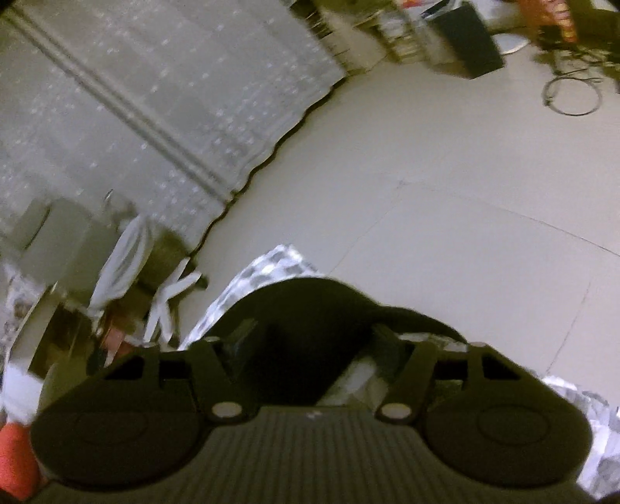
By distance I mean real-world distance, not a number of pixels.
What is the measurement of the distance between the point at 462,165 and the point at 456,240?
250 mm

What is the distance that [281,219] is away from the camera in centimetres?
116.2

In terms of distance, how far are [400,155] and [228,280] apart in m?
0.826

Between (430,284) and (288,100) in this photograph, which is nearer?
(430,284)

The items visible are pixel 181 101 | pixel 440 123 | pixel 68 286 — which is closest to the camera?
pixel 440 123

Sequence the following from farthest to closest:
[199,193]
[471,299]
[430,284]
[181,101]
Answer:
[199,193] → [181,101] → [430,284] → [471,299]

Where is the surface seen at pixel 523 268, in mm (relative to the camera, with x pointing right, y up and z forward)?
(400, -20, 439)

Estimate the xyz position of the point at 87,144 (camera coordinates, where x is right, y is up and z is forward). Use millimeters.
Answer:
(-1200, 609, 1110)

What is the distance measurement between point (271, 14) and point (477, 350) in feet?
6.326

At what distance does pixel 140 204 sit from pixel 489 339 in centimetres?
163.7

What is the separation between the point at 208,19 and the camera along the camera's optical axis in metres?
1.127

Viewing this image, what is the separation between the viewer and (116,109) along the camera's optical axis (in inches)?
43.62

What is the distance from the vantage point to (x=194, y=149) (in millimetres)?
1396

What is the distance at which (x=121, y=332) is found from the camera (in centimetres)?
141.3

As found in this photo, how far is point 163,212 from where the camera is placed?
1456 mm

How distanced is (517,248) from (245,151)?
1451 mm

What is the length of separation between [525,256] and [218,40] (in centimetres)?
171.0

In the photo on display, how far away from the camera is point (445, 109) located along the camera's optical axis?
2.816 feet

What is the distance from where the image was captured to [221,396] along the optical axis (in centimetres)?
6.1

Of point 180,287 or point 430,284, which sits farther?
point 180,287

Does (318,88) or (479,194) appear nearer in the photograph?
(479,194)

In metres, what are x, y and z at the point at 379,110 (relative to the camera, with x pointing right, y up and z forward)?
(0.307, 0.671, 1.168)

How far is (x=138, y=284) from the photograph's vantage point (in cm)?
125.4
